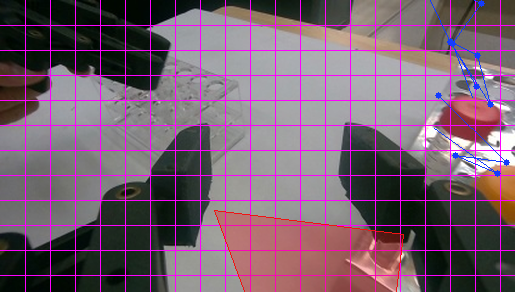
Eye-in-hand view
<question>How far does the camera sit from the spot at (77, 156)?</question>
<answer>300 mm.</answer>
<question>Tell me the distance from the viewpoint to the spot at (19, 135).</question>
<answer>332 mm.</answer>
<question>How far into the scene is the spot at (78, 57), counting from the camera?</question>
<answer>154 mm.</answer>
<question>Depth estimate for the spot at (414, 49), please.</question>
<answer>471 mm.</answer>
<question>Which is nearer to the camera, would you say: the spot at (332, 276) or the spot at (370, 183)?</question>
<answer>The spot at (370, 183).</answer>
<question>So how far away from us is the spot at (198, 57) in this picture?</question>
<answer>451 mm.</answer>
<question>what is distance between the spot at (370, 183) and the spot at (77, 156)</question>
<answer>324 mm.</answer>
